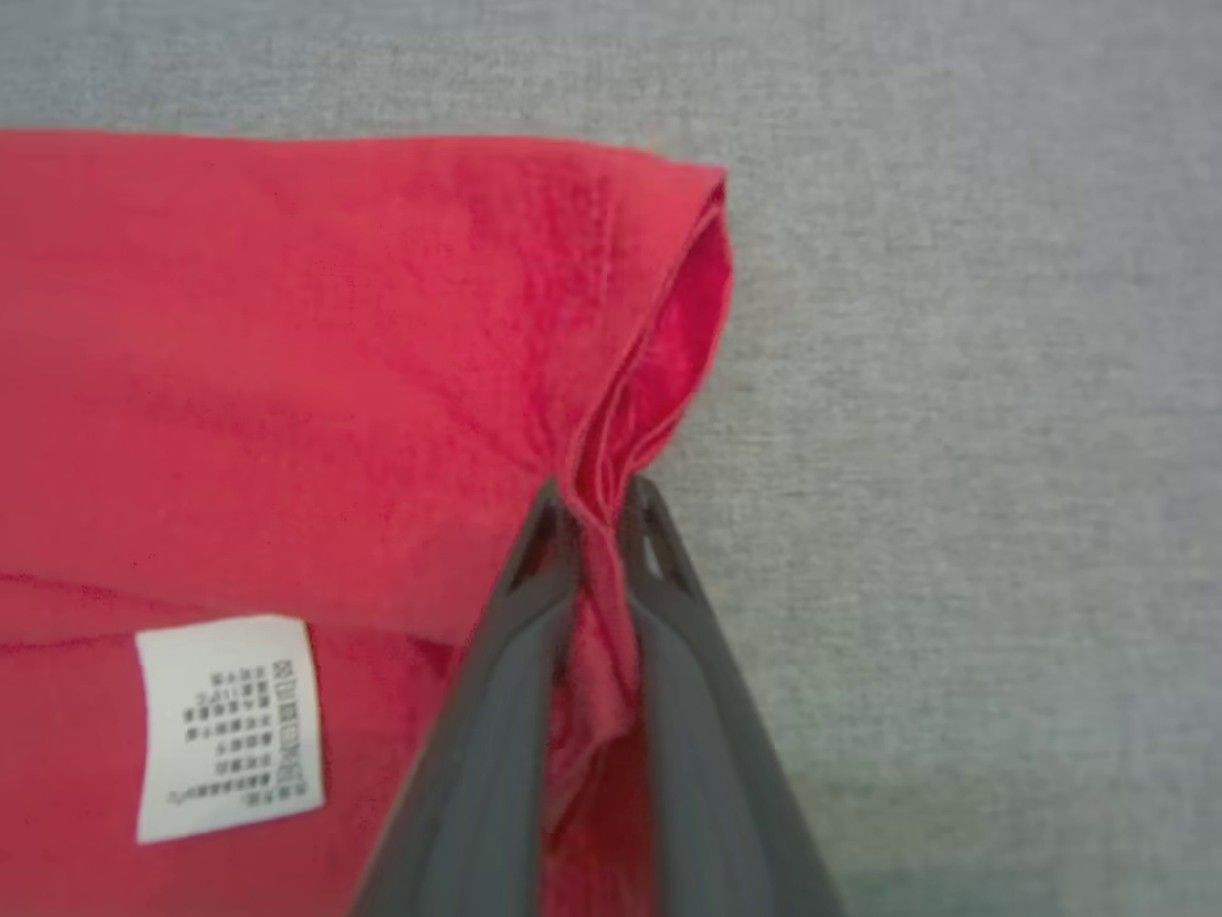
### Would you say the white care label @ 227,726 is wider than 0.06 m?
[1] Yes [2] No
2

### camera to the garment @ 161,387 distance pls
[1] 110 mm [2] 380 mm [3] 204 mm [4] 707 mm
1

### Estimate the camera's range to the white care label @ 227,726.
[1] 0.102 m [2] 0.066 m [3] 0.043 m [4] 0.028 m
1

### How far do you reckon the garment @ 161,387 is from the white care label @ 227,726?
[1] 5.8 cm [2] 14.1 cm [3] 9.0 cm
1

